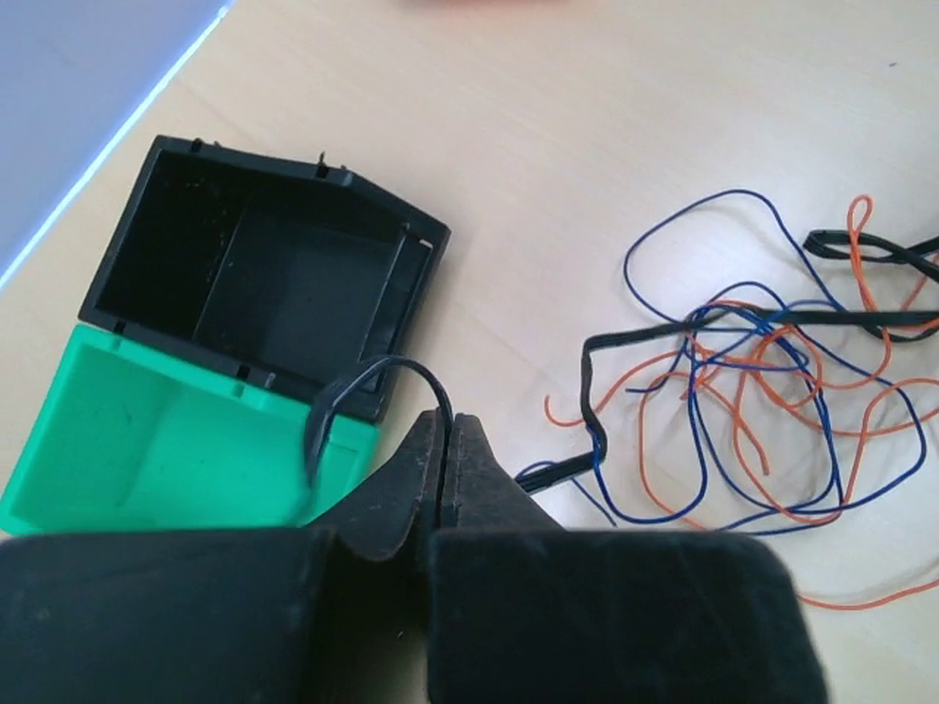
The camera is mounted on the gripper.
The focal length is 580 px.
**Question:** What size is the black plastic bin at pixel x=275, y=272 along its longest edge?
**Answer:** Around 18.0 centimeters long.

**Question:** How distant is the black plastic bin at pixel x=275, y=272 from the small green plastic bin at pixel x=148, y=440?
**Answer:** Close to 14.2 centimeters.

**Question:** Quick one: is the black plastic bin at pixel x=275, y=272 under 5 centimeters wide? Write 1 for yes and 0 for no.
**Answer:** 0

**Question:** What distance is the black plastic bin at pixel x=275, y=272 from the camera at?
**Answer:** It's roughly 38.8 centimeters from the lens.

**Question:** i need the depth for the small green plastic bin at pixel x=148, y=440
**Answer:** 38.4 centimeters, roughly.

